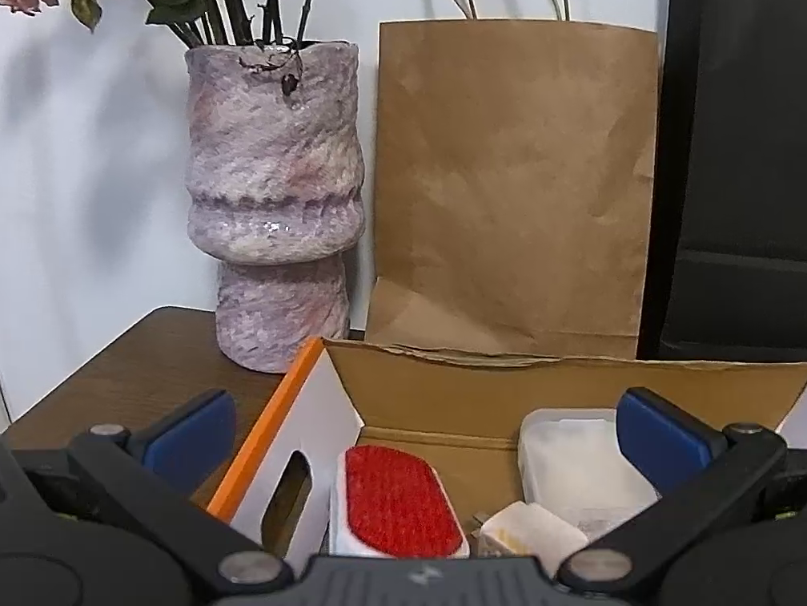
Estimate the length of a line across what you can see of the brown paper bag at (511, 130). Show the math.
Actual span ≈ 20.8 cm
Edge pixels: (377, 123), (654, 138)
Span in the image = √((654 - 377)² + (138 - 123)²) = 277 px
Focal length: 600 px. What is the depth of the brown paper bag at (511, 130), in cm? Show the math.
Distance from the camera = focal length · actual span / span in the image = 600 · 20.8 / 277 = 45.1 cm
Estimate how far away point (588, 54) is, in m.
0.39
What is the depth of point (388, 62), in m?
0.44
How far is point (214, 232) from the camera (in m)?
0.40
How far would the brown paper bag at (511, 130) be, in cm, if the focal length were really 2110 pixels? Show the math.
Distance from the camera = focal length · actual span / span in the image = 2110 · 20.8 / 277 = 158.4 cm
